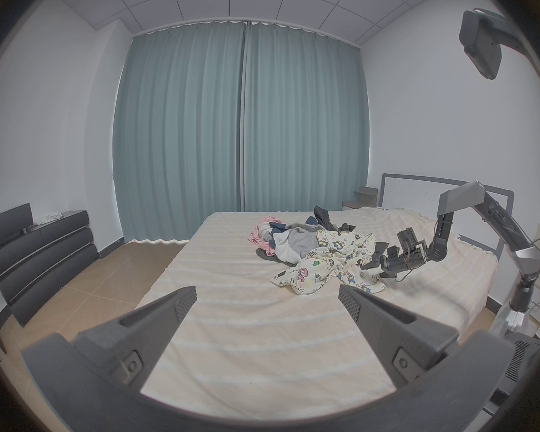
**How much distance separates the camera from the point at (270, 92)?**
The estimated depth of the point at (270, 92) from the camera is 1.41 m.

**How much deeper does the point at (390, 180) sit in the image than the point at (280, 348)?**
Measured from the camera, the point at (390, 180) sits behind the point at (280, 348) by 1.23 m.

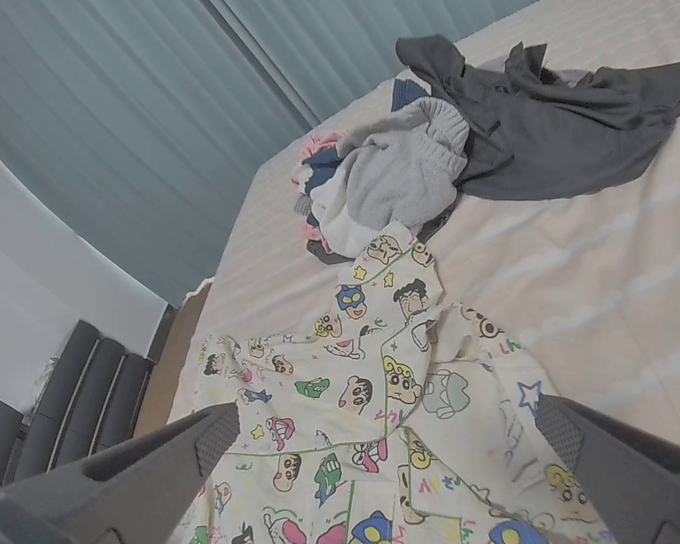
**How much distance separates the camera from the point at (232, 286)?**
The estimated depth of the point at (232, 286) from the camera is 0.73 m.

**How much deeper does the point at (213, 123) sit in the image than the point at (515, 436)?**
Measured from the camera, the point at (213, 123) sits behind the point at (515, 436) by 1.20 m.

